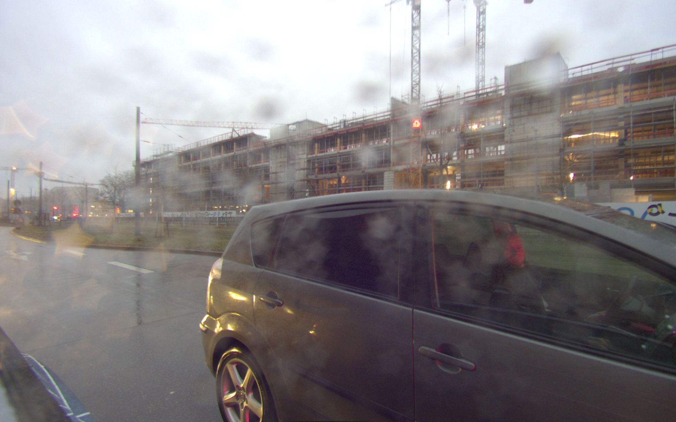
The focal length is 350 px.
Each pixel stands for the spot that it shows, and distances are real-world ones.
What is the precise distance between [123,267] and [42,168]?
195 feet

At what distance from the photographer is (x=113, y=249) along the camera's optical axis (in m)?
14.8

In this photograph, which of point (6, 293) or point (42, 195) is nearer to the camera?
point (6, 293)

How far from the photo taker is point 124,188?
3095 centimetres

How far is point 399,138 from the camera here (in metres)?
52.5

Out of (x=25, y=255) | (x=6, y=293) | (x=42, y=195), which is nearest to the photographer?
(x=6, y=293)

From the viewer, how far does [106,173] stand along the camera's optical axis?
98.0 feet

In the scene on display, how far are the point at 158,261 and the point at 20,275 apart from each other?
10.5ft

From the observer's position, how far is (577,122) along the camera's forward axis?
36064 mm

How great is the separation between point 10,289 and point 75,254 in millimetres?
7495

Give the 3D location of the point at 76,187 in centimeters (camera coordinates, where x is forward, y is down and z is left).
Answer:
(3674, -225, 2684)

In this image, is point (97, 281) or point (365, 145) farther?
point (365, 145)

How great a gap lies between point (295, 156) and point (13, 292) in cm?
6258

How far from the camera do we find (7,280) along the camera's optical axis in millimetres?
7988

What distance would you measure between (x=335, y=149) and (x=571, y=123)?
3471cm

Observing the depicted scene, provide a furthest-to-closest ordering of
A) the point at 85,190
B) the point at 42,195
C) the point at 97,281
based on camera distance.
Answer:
the point at 42,195
the point at 85,190
the point at 97,281

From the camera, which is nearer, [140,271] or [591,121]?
[140,271]

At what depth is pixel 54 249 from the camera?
1555 cm

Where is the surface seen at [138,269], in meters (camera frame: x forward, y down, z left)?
(9.56, 1.59, 5.30)

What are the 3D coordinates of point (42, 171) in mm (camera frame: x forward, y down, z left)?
(54233, -5770, 44853)

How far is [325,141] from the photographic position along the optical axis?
64.7 metres

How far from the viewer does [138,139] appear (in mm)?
27327

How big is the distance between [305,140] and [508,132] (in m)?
35.6
